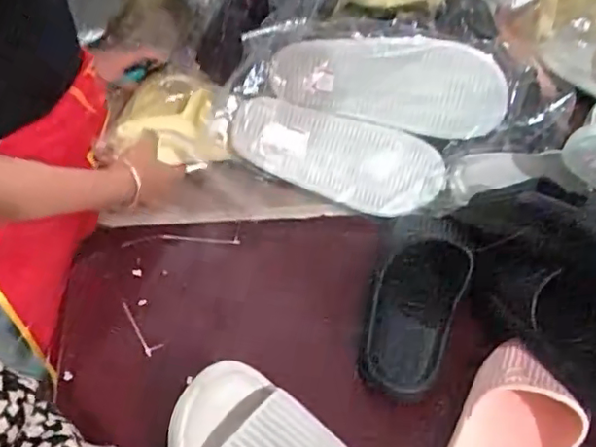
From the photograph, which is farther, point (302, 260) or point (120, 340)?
point (302, 260)

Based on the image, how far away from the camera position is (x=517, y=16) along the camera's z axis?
97.2 centimetres

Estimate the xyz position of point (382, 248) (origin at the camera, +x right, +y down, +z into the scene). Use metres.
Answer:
(0.103, 0.030, 0.729)

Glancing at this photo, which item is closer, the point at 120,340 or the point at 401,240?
the point at 120,340

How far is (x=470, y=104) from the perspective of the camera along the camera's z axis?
0.738 meters

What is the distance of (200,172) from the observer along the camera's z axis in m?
0.772

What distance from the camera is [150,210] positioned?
2.512ft

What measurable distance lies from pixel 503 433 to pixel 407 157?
36.2cm

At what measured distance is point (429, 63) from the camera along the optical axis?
0.729 m

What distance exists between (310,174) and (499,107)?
25.0cm

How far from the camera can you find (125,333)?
2.150 ft

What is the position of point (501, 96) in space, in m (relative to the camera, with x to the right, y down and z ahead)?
(0.248, -0.155, 0.729)

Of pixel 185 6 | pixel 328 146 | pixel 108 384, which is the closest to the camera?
pixel 108 384

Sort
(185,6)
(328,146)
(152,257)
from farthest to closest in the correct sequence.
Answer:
(185,6) → (328,146) → (152,257)

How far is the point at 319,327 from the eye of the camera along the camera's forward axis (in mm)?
668

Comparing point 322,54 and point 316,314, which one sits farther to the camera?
point 322,54

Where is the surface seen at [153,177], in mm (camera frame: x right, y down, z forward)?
(-185, -59, 762)

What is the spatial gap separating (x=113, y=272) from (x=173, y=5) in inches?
24.89

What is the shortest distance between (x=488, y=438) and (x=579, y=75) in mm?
734

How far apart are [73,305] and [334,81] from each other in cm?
42.4

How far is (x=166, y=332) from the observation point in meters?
0.652

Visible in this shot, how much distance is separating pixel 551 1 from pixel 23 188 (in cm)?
87.7

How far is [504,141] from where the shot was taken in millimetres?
793
